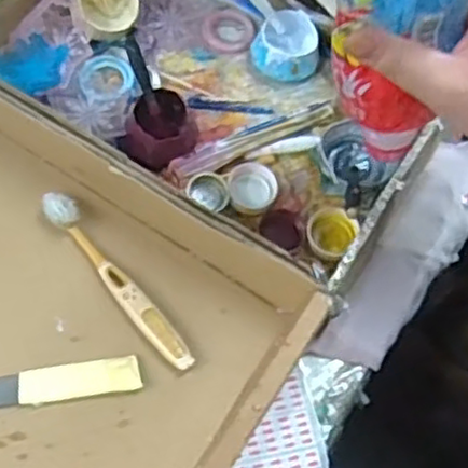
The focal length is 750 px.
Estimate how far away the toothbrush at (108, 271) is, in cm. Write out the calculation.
Edges: (46, 193), (191, 368)
True size parallel to the image plane: about 13.6 cm
Size in the image = sqrt((191 - 46)^2 + (368 - 193)^2) = 227 px
Depth = focal length * true size / size in the image = 750 * 13.6 / 227 = 44.9 cm
